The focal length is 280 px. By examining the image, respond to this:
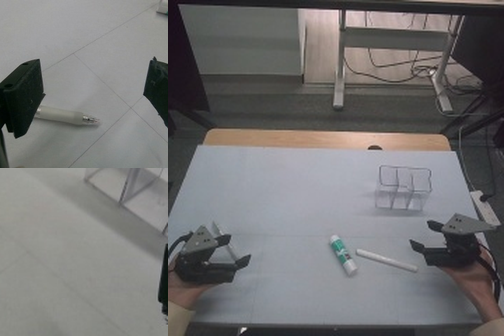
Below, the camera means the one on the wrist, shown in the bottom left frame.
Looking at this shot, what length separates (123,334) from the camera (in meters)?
0.164

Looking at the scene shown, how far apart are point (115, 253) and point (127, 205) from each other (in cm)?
5.2

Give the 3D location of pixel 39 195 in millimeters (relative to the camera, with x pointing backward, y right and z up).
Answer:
(-224, -37, 47)

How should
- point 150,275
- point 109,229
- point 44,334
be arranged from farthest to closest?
point 109,229 → point 150,275 → point 44,334

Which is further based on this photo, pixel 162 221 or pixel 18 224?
pixel 162 221

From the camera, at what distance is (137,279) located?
0.189 metres

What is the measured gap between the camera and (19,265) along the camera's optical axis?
0.594 ft

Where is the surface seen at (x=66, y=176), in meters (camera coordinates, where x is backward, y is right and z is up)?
(-0.244, -0.016, 0.068)

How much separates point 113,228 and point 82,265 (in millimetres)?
44

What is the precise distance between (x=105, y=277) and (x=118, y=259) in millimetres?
18

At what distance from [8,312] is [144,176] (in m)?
0.140

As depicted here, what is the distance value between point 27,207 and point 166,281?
0.462 feet

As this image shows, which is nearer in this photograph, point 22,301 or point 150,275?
point 22,301

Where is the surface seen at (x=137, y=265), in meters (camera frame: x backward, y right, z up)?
(-0.196, 0.036, -0.010)

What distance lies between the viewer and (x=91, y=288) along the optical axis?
179 mm

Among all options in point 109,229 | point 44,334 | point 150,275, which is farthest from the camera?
point 109,229

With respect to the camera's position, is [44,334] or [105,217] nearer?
[44,334]

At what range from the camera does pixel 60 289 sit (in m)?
0.175

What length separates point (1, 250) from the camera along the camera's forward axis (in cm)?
18.6

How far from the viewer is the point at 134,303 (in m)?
0.177

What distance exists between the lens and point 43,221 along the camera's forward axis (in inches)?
8.18

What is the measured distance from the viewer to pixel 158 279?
0.191 m
